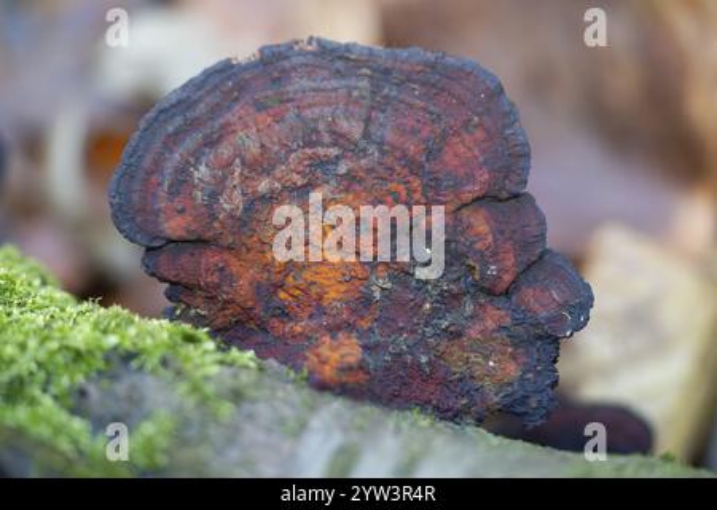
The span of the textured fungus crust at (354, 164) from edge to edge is 2.8 in.
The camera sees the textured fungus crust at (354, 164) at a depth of 8.1 in.
